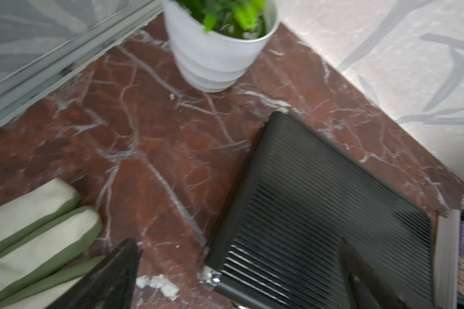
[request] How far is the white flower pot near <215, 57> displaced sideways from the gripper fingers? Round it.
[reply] Left by 0.03 m
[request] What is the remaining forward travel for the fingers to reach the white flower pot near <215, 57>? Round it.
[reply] 0.15 m
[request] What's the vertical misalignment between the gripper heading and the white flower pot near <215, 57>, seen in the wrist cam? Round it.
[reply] Up by 0.08 m
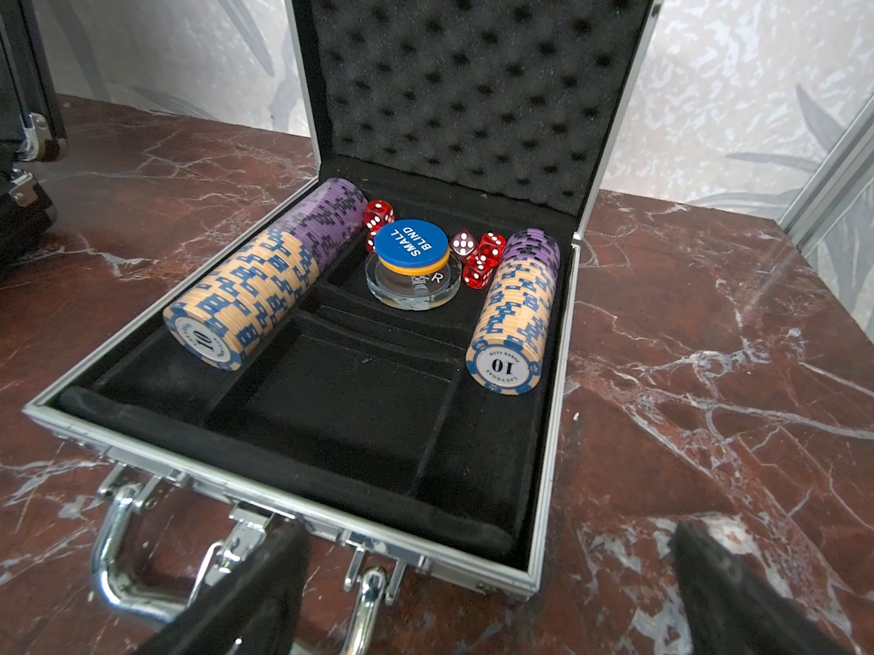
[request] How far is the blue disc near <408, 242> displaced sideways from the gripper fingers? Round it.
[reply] Left by 0.05 m
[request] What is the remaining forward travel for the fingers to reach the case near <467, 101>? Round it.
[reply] 0.21 m
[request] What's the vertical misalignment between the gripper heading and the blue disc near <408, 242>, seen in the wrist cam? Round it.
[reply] Up by 0.03 m
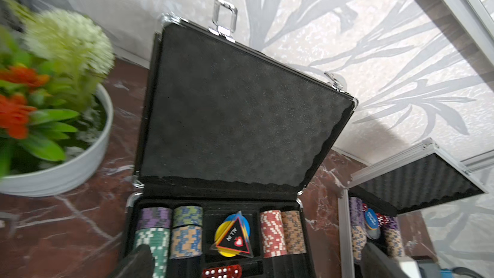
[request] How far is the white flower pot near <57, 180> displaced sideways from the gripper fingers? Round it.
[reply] Left by 0.20 m
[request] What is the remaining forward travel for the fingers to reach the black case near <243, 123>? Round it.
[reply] 0.20 m
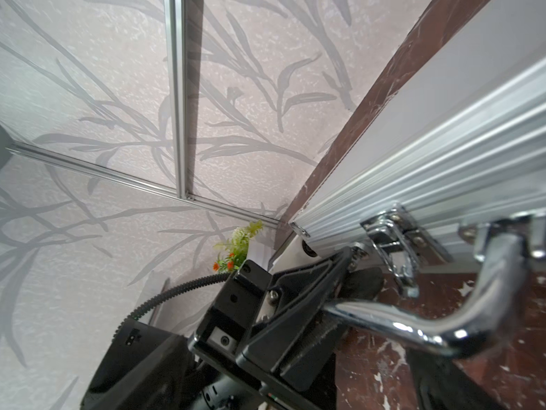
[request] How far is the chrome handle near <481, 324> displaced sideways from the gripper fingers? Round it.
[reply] Right by 0.05 m
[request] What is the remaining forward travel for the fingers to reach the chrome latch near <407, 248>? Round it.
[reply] 0.03 m
